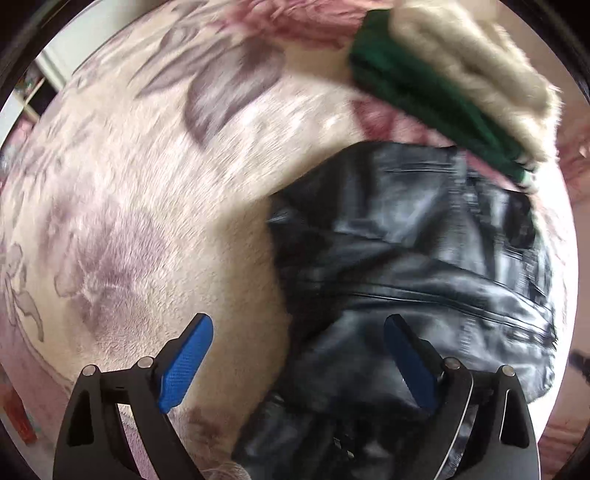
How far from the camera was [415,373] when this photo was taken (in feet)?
0.224

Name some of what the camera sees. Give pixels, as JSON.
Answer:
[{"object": "cream fleece", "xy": [476, 63]}, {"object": "black leather jacket", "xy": [413, 259]}]

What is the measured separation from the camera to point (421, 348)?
72mm

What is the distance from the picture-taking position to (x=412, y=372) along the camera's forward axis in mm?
70
